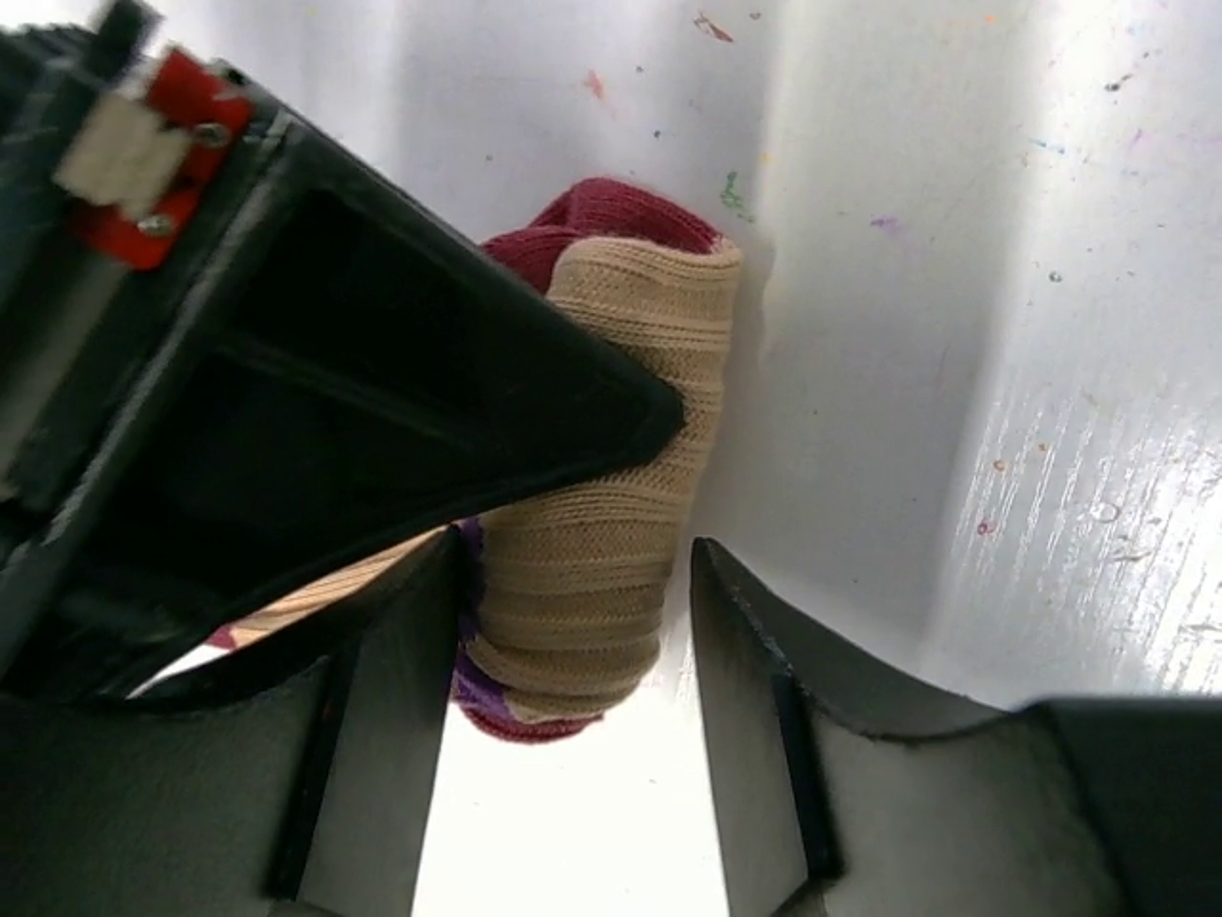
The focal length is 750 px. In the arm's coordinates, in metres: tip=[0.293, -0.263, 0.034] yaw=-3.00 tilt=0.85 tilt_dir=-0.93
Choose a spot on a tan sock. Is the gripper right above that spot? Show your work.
Tan sock: at (579, 558)
Where the gripper would land: (578, 552)
Gap right in the image ≈ 0.009 m
Gap up in the image ≈ 0.004 m
Image right, in the arm's axes = (cos(yaw), sin(yaw)) = (cos(-3.00), sin(-3.00)) = (-0.990, -0.141)
Image up, in the arm's axes = (-sin(yaw), cos(yaw)) = (0.141, -0.990)
Move = gap right × image right + gap up × image up = 0.009 × (-0.990, -0.141) + 0.004 × (0.141, -0.990) = (-0.008, -0.005) m
New position = tip + move = (0.293, -0.263) + (-0.008, -0.005) = (0.285, -0.268) m
Length of the move = √((-0.008)² + (-0.005)²) = 0.009 m
Lined up (within 0.02 m)? 0.009 < 0.02, so yes
